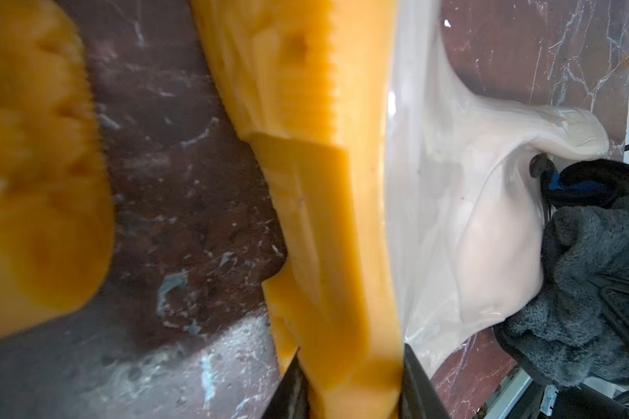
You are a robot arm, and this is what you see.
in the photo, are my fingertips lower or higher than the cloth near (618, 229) lower
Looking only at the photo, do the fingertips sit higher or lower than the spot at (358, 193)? lower
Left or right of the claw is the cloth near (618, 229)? right
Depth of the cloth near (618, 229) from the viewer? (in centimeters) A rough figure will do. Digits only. 18
